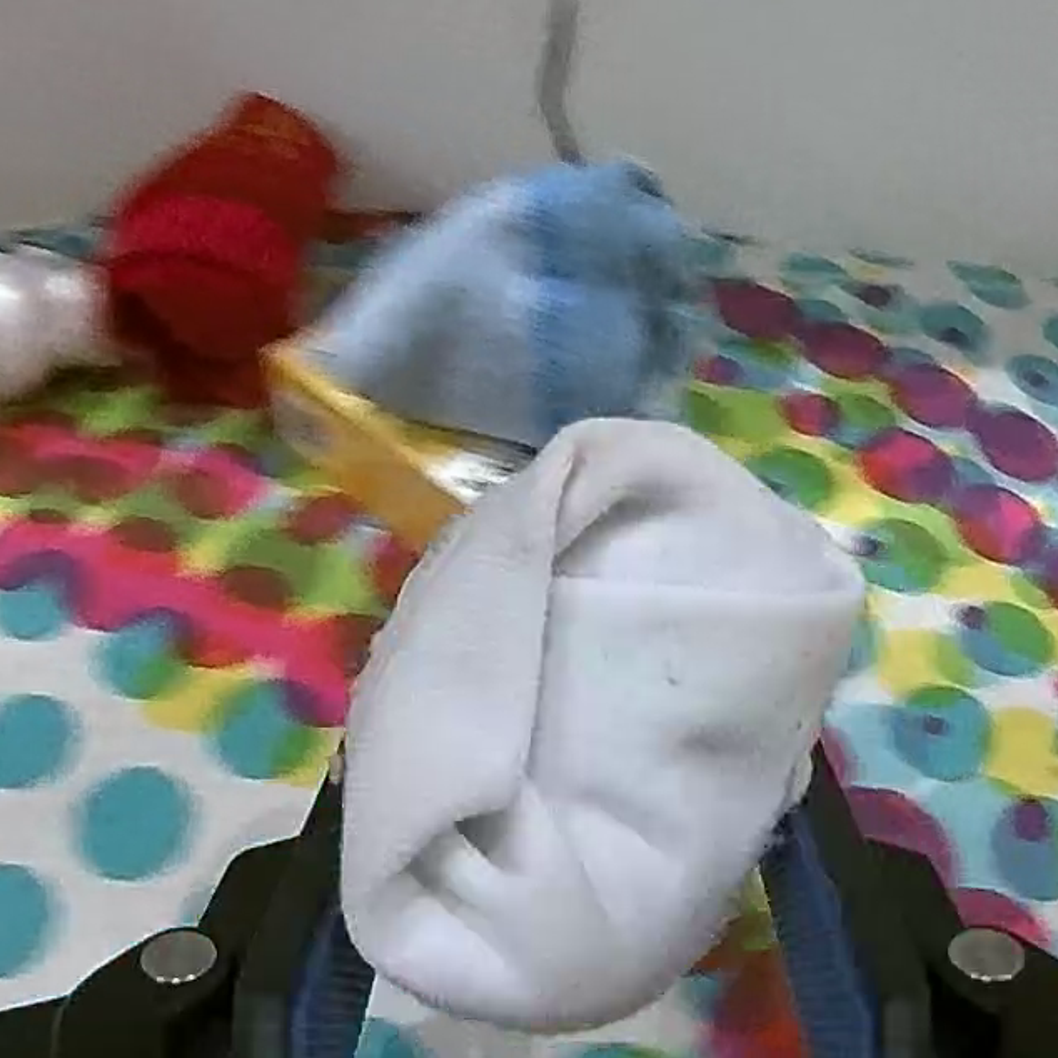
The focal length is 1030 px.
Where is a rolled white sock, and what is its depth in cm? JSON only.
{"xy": [593, 720], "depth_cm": 8.8}
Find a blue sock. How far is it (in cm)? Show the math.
Pixel: (534, 299)
Endpoints: (324, 365), (698, 264)
Size in the image = sqrt((698 - 324)^2 + (365 - 264)^2) = 387 px
Physical size ≈ 7.6 cm
Depth = focal length * physical size / size in the image = 1030 * 7.6 / 387 = 20.2 cm
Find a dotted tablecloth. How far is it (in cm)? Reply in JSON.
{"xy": [50, 701], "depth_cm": 19.8}
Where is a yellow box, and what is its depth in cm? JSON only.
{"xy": [384, 434], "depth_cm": 22.0}
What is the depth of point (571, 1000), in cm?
8.2
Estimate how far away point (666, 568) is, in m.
0.092
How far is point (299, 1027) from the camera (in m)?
0.072
